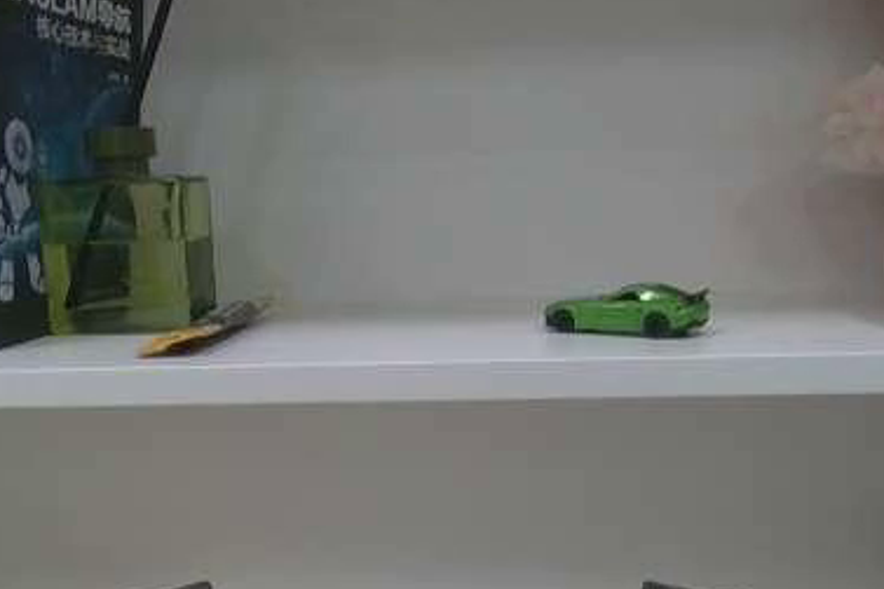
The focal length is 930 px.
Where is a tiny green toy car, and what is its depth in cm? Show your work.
Location: (629, 310)
Edge pixels: (545, 310), (711, 310)
Size in pixels = 711 - 545 = 166 px
Actual size ~ 8.1 cm
Distance from the camera = focal length * actual size / size in pixels = 930 * 8.1 / 166 = 45.4 cm
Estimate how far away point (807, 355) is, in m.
0.396
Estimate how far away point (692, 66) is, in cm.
59.7
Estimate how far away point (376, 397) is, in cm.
41.4
